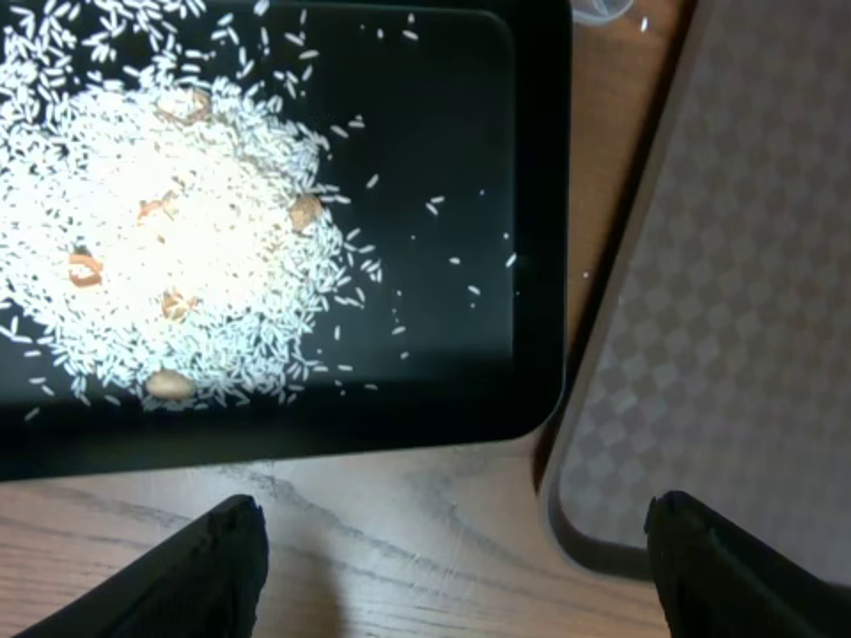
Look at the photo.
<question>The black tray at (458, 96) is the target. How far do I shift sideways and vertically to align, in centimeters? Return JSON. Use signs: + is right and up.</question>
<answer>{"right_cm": 0.3, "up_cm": 5.0}</answer>
